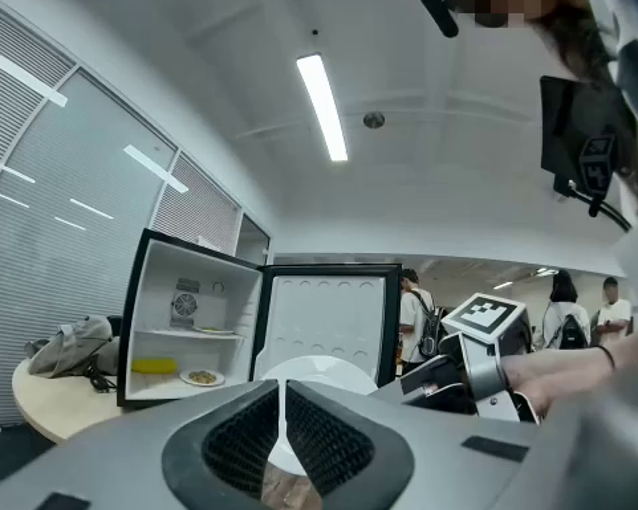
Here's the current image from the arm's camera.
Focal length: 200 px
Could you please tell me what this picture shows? It shows a gripper's view of a small open fridge on a table in a bright room, with several people around.
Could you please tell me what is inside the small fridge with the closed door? The fridge door is actually open.
In this picture, how far from the camera is the plate at (320, 368), in cm? Number only. 21.8
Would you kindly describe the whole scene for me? A gripper with dark, textured fingers is in the foreground, facing a small black-edged fridge with a white interior that stands open on a table and holds a few items. A grey bag rests on the table to the left, near large panels with blinds, while a hand and a device with a black-and-white square marker are on the right. Several people are in the background, and a long bright light hangs from the white ceiling.
How far is the plate at (320, 368) from the surface at (304, 395), in cm? Number only. 15.5
Judge whether the surface at (309, 111) lies more than 160 cm away from the camera. yes
What depth does the camera see the surface at (215, 360) at, in cm? Number only. 65.0
